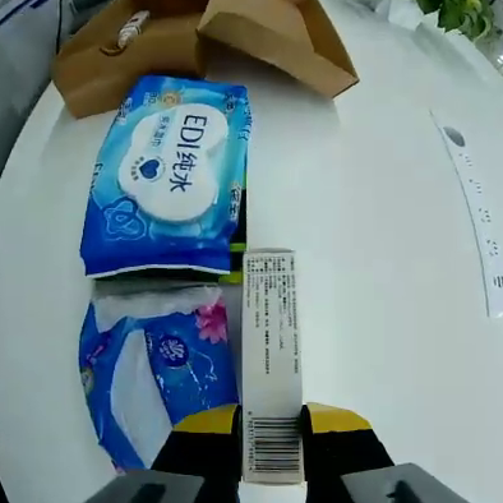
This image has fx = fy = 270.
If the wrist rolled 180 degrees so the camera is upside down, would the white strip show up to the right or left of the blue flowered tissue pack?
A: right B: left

B

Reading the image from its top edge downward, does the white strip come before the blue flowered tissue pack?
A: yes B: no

A

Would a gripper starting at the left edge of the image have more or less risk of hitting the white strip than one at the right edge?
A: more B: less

B

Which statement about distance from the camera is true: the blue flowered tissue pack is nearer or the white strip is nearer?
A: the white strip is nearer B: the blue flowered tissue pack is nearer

B

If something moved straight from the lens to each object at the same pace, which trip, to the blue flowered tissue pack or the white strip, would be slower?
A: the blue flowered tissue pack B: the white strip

B

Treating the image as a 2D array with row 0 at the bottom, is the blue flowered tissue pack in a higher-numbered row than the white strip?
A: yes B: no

B

